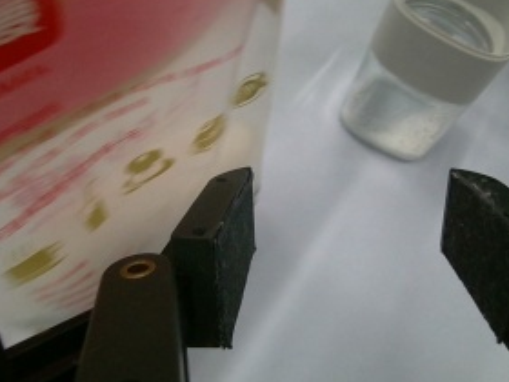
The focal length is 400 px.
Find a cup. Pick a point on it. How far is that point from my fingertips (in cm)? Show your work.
Where the fingertips would meet: at (345, 199), depth ≈ 11.2 cm
Cup: at (446, 60), depth ≈ 20.3 cm
Ahead = object depth - fingertip depth = 20.3 - 11.2 = 9.1 cm
Right of the fingertips ≈ 6.0 cm
Down from the fingertips ≈ -7.0 cm
Distance = sqrt(ahead^2 + right^2 + down^2) = sqrt(9.1^2 + 6.0^2 + (-7.0)^2) = 13.0 cm
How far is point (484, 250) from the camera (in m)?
0.08
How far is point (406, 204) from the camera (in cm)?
26.9
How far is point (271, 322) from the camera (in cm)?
21.4
